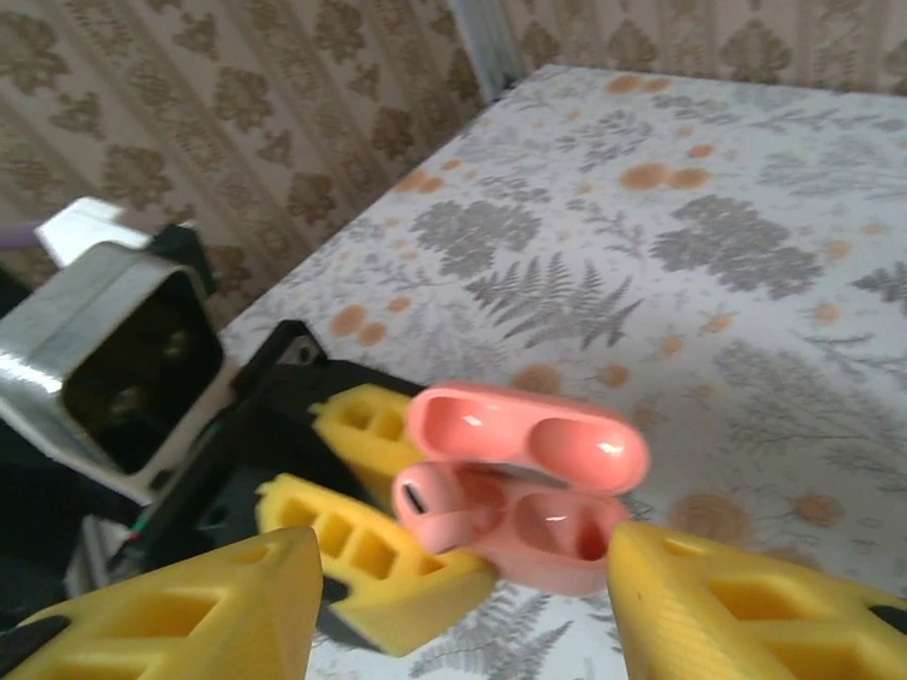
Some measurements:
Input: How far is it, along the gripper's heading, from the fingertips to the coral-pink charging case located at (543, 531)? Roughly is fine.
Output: 4 centimeters.
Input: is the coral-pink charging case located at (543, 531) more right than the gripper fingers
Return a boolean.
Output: True
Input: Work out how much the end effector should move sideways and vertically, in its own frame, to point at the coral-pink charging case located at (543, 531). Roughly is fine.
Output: 2 centimeters right, 3 centimeters down.
